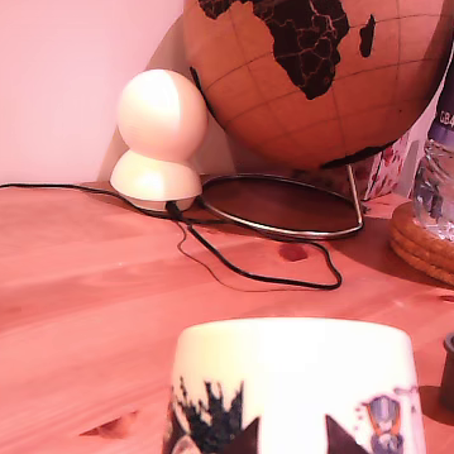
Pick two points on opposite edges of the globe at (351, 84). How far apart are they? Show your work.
Real size ≈ 20.3 cm
Opposite edges: (197, 84), (438, 84)
Size in the image = 438 − 197 = 241 px
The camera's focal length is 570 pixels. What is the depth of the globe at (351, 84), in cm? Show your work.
Distance from the camera = focal length × real size / size in the image = 570 × 20.3 / 241 = 48.0 cm
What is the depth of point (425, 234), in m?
0.50
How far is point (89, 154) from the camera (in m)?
0.55
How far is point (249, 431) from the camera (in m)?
0.12
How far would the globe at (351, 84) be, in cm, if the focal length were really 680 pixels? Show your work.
Distance from the camera = focal length × real size / size in the image = 680 × 20.3 / 241 = 57.3 cm
